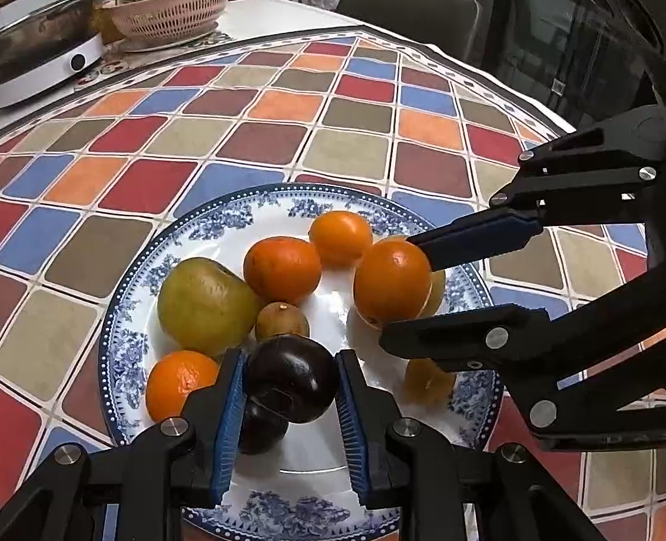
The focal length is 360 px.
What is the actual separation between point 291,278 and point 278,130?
0.197 m

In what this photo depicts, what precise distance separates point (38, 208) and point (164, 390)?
0.805 ft

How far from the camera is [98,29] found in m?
0.445

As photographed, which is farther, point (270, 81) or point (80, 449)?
point (270, 81)

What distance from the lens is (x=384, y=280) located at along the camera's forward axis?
13.1 centimetres

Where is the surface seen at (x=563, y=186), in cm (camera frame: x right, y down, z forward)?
(8.3, -2.9, 10.8)

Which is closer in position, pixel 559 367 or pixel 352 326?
pixel 559 367

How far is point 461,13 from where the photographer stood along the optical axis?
54.3 centimetres

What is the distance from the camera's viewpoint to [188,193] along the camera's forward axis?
25.7cm

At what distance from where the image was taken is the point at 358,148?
309 mm

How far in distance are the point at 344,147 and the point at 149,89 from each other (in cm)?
28.5

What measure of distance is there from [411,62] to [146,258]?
0.485m

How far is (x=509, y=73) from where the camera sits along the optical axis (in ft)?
3.925

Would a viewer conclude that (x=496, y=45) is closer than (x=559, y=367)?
No

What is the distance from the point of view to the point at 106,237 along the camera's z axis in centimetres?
22.5

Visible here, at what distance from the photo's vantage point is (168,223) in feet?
0.775

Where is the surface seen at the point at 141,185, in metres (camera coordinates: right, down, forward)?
(-0.156, -0.070, 0.262)

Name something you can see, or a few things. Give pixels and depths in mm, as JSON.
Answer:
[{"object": "dark plum", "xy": [258, 430], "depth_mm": 139}, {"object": "blue-and-white plate", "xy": [294, 515], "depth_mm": 127}, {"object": "steel pan", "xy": [40, 28], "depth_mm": 316}]
